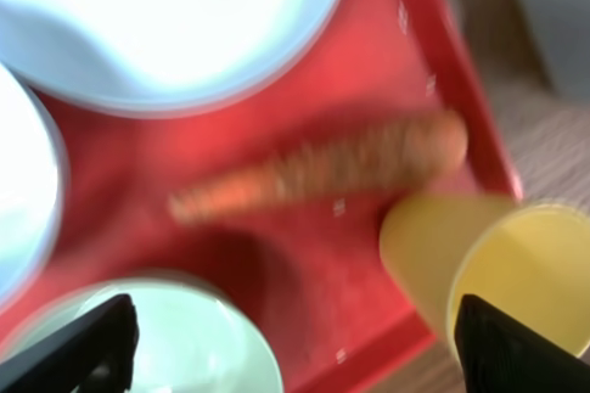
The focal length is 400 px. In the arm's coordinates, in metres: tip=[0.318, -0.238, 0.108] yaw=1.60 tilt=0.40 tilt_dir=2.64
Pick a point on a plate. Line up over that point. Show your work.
Plate: at (144, 34)
Going straight down, the gripper lands at: (252, 214)
Offset right in the image ≈ -0.050 m
Offset up in the image ≈ 0.087 m
Image right, in the arm's axes = (cos(yaw), sin(yaw)) = (cos(1.60), sin(1.60)) = (-0.029, 1.000)
Image up, in the arm's axes = (-sin(yaw), cos(yaw)) = (-1.000, -0.029)
Move = offset right × image right + offset up × image up = -0.050 × (-0.029, 1.000) + 0.087 × (-1.000, -0.029) = (-0.086, -0.053) m
Goal = tip + move = (0.318, -0.238) + (-0.086, -0.053) = (0.232, -0.291) m
Distance to move = √((-0.086)² + (-0.053)²) = 0.101 m
Lined up already (within 0.02 m)? 0.101 ≥ 0.02, so no
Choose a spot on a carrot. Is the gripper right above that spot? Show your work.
Carrot: at (405, 151)
Going straight down, the gripper lands at: (252, 214)
Offset right in the image ≈ 0.068 m
Offset up in the image ≈ 0.034 m
Image right, in the arm's axes = (cos(yaw), sin(yaw)) = (cos(1.60), sin(1.60)) = (-0.029, 1.000)
Image up, in the arm's axes = (-sin(yaw), cos(yaw)) = (-1.000, -0.029)
Move = offset right × image right + offset up × image up = 0.068 × (-0.029, 1.000) + 0.034 × (-1.000, -0.029) = (-0.036, 0.067) m
Goal = tip + move = (0.318, -0.238) + (-0.036, 0.067) = (0.282, -0.171) m
Distance to move = √((-0.036)² + 0.067²) = 0.076 m
Lined up (within 0.02 m)? 0.076 ≥ 0.02, so no
